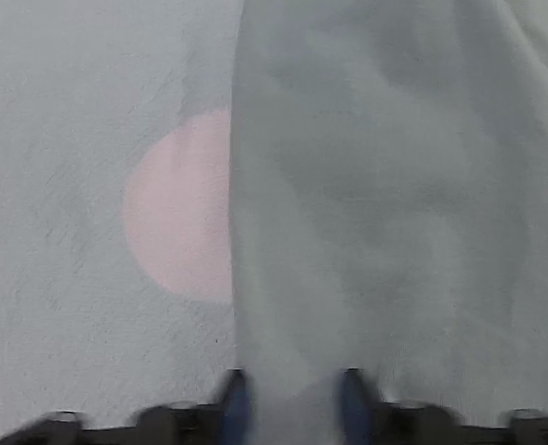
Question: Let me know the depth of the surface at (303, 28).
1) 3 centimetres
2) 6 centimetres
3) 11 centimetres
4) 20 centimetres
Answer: 4

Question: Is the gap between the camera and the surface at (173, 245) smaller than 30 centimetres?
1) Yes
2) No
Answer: 1

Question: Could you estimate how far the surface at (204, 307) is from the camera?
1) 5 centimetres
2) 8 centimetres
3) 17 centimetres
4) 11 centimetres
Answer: 3

